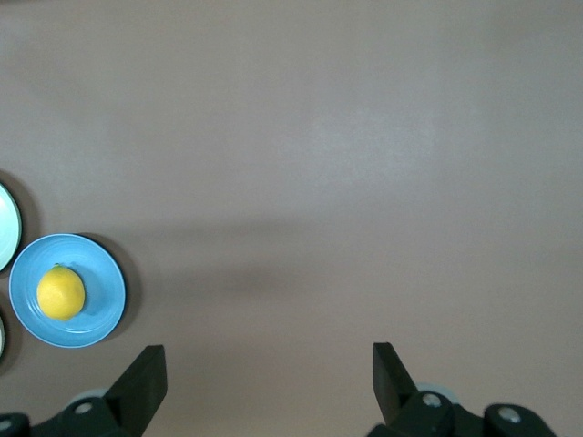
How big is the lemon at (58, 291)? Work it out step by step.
True size: about 8.0 cm
Edge pixels: (43, 276), (79, 312)
Size in pixels = sqrt((79 - 43)^2 + (312 - 276)^2) = 51 px
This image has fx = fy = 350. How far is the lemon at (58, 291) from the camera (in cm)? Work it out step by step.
Distance from the camera = focal length * true size / size in pixels = 350 * 8.0 / 51 = 54.9 cm
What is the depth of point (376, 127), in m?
0.568
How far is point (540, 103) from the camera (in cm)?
55.4
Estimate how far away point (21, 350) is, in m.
0.637
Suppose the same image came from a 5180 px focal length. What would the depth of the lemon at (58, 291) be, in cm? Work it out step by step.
Distance from the camera = focal length * true size / size in pixels = 5180 * 8.0 / 51 = 812.5 cm
